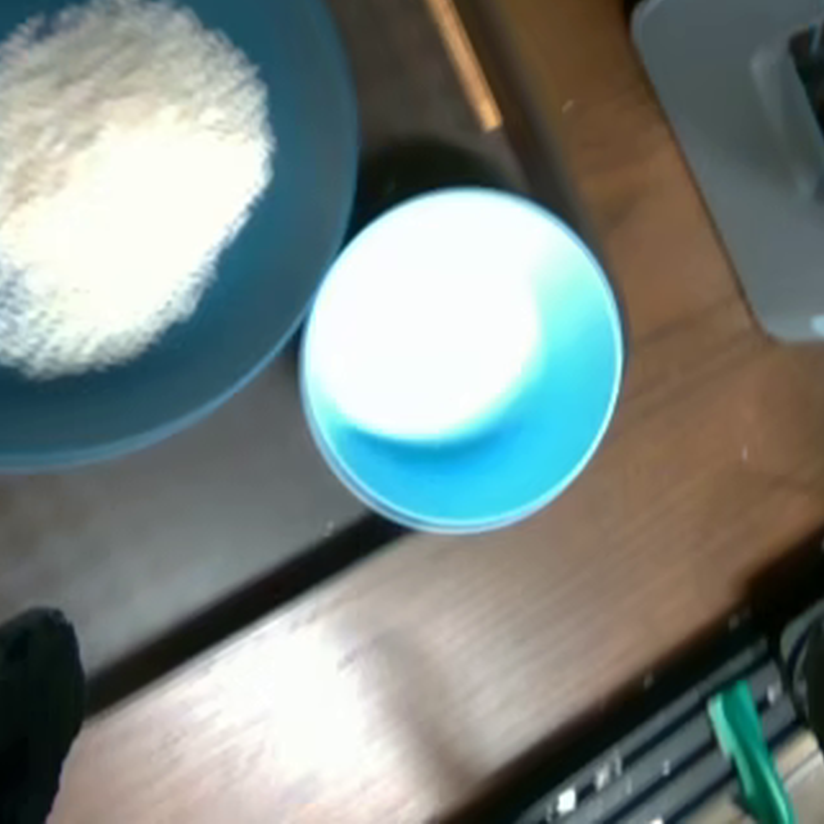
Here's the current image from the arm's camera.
**Find the left/right offset of the light blue bowl seen at column 465, row 478 relative to the tips of the gripper.**
Right 9 mm.

**find the forward offset of the light blue bowl seen at column 465, row 478 from the fingertips along the tool axis
Options: 207 mm | 416 mm | 836 mm**
207 mm

